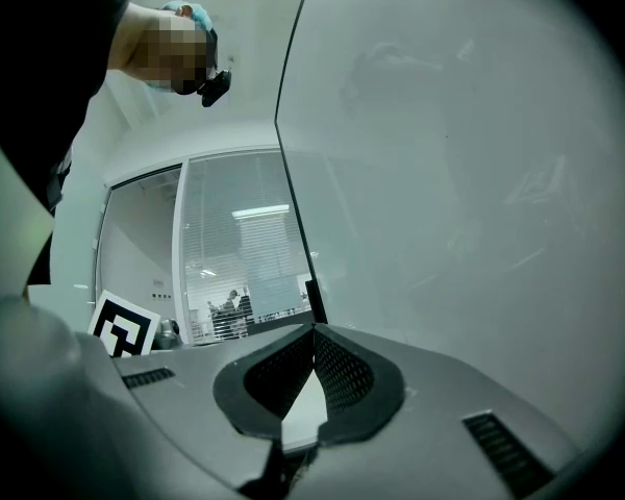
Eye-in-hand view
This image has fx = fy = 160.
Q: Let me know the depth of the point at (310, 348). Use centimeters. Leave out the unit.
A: 9.5
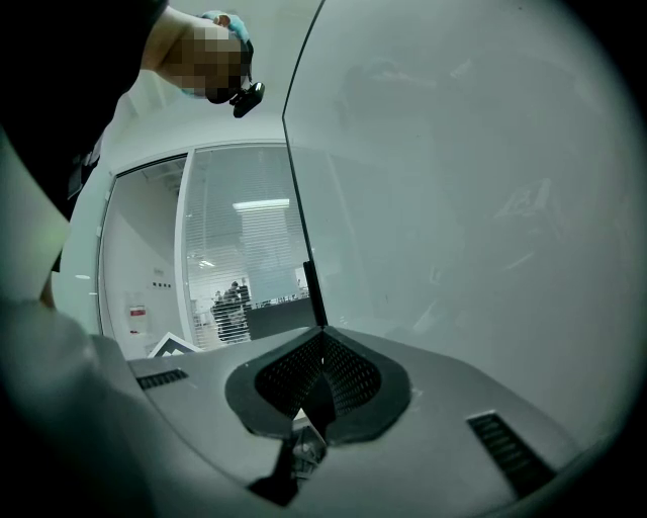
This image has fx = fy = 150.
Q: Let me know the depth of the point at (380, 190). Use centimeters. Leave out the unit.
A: 13.6
